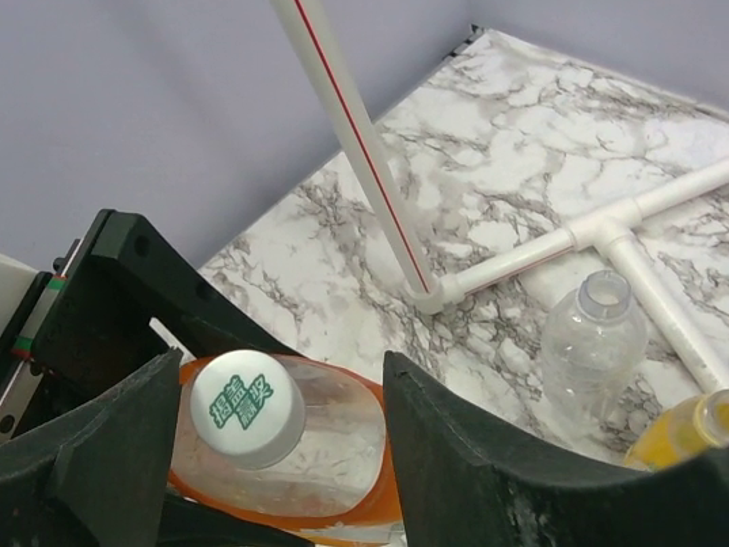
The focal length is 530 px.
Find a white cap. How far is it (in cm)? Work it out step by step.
Position in the image: (246, 399)
Edge pixels: (206, 366), (290, 451)
Size in pixels = sqrt((290 - 206)^2 + (451 - 366)^2) = 120 px
True size: about 3.4 cm
Distance = focal length * true size / size in pixels = 530 * 3.4 / 120 = 15.0 cm
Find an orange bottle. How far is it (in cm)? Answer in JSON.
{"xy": [283, 444], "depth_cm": 14.7}
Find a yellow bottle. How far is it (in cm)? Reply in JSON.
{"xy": [695, 426], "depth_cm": 26.8}
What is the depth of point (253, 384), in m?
0.146
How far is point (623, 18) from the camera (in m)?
0.590
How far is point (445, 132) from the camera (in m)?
0.699
